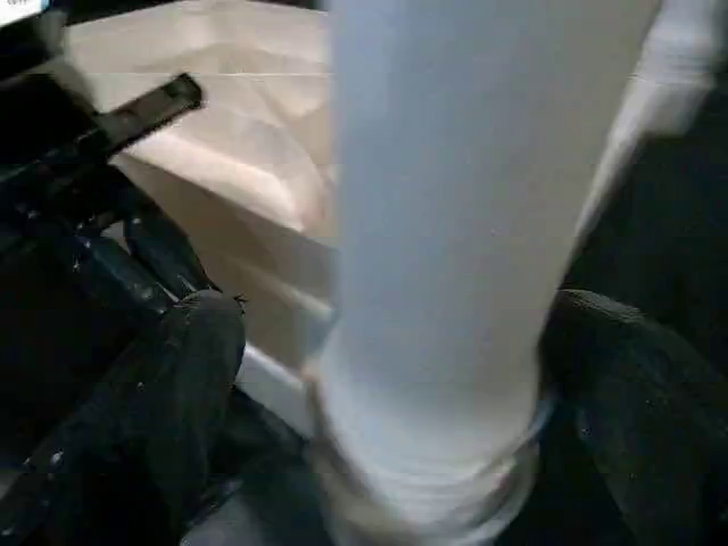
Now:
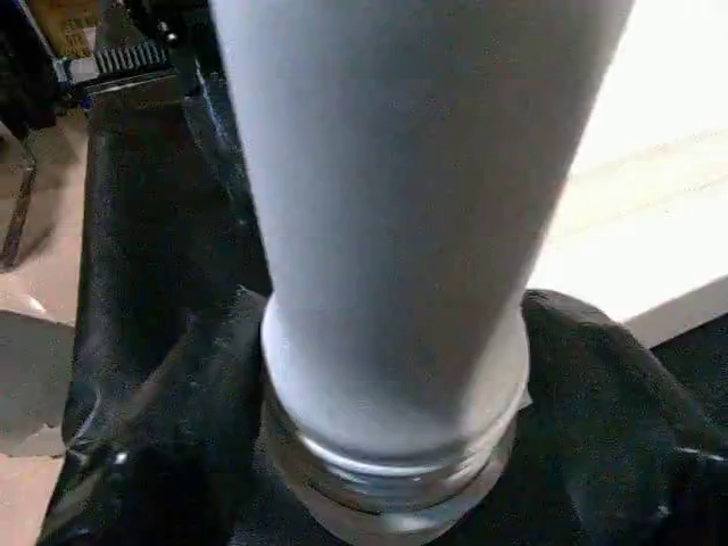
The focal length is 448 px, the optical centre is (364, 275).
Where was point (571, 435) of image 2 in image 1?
on the gripper
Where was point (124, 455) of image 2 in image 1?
moved
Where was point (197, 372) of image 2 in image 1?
on the gripper
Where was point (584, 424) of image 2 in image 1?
on the gripper
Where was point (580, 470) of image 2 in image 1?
on the gripper
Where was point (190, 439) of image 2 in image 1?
on the gripper
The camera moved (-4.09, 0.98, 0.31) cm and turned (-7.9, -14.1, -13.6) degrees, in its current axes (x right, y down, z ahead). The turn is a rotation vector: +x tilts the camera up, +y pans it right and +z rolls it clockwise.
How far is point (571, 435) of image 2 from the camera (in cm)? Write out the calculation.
Same point in image 1: it moves with the camera, so can't triangulate
Estimated depth ≈ 7.5 cm
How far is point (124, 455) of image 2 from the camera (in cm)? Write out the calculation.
Same point in image 1: it moved, so can't triangulate
Estimated depth ≈ 5.5 cm
